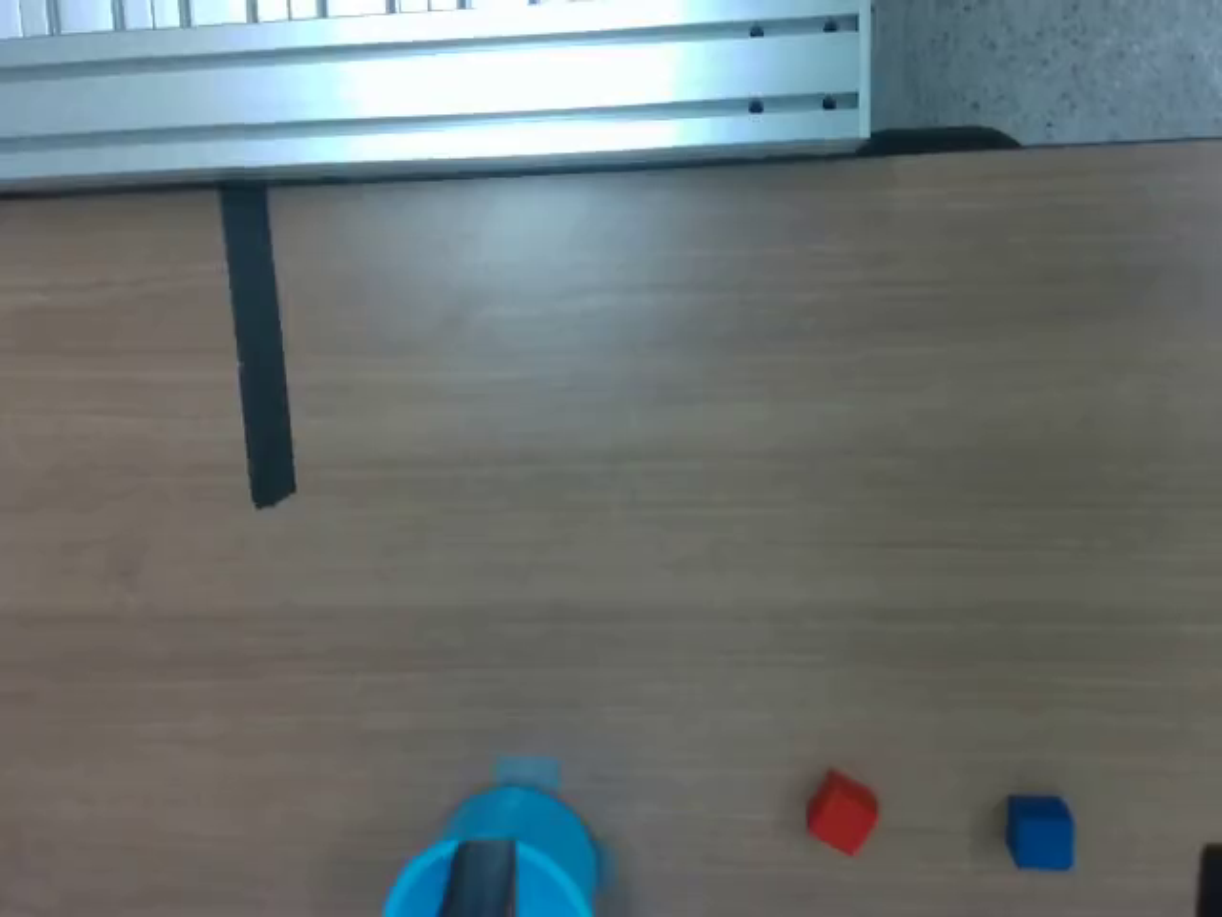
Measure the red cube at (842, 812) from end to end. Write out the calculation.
Actual size: about 3.2 cm
Edges: (826, 841), (860, 783)
Apparent size = sqrt((860 - 826)^2 + (841 - 783)^2) = 67 px
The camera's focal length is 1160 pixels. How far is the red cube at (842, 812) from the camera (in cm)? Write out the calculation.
Depth = focal length * actual size / apparent size = 1160 * 3.2 / 67 = 55.4 cm
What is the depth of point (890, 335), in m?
0.55
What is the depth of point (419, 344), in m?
0.57
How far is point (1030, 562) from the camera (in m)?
0.56
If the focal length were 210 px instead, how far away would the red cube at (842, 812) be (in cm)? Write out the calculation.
Depth = focal length * actual size / apparent size = 210 * 3.2 / 67 = 10.0 cm
